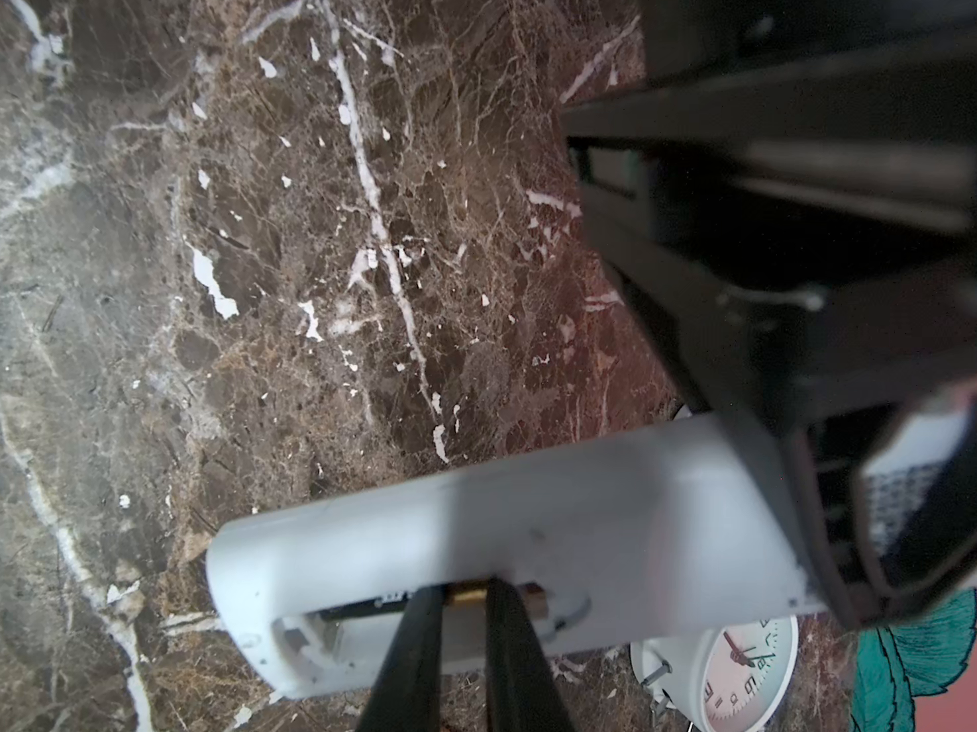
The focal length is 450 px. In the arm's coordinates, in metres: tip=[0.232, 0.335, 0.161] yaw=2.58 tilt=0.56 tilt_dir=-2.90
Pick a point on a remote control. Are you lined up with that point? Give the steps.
Remote control: pixel (587, 516)
Going straight down, the gripper lands at: (456, 611)
Error right in the image ≈ 0.018 m
Error up in the image ≈ 0.024 m
Image right, in the arm's axes = (cos(yaw), sin(yaw)) = (cos(2.58), sin(2.58)) = (-0.846, 0.533)
Image up, in the arm's axes = (-sin(yaw), cos(yaw)) = (-0.533, -0.846)
Move = error right × image right + error up × image up = 0.018 × (-0.846, 0.533) + 0.024 × (-0.533, -0.846) = (-0.028, -0.011) m
New position = tip + move = (0.232, 0.335) + (-0.028, -0.011) = (0.204, 0.324) m
Length of the move = √((-0.028)² + (-0.011)²) = 0.030 m
Lined up (within 0.02 m)? 0.030 ≥ 0.02, so no
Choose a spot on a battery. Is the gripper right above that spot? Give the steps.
Battery: pixel (381, 605)
Going straight down, the gripper lands at: (456, 611)
Error right in the image ≈ -0.014 m
Error up in the image ≈ 0.001 m
Image right, in the arm's axes = (cos(yaw), sin(yaw)) = (cos(2.58), sin(2.58)) = (-0.846, 0.533)
Image up, in the arm's axes = (-sin(yaw), cos(yaw)) = (-0.533, -0.846)
Move = error right × image right + error up × image up = -0.014 × (-0.846, 0.533) + 0.001 × (-0.533, -0.846) = (0.011, -0.008) m
New position = tip + move = (0.232, 0.335) + (0.011, -0.008) = (0.243, 0.327) m
Length of the move = √(0.011² + (-0.008)²) = 0.014 m
Lined up (within 0.02 m)? 0.014 < 0.02, so yes
